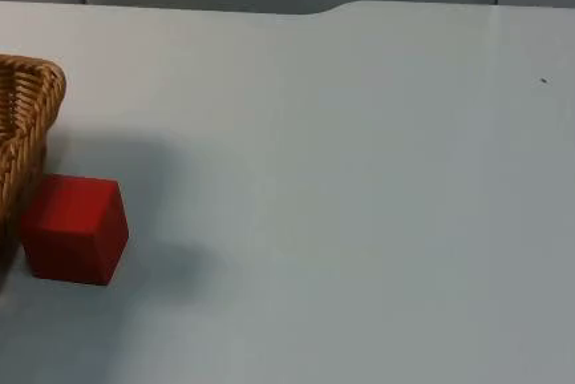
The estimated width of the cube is seven centimetres.
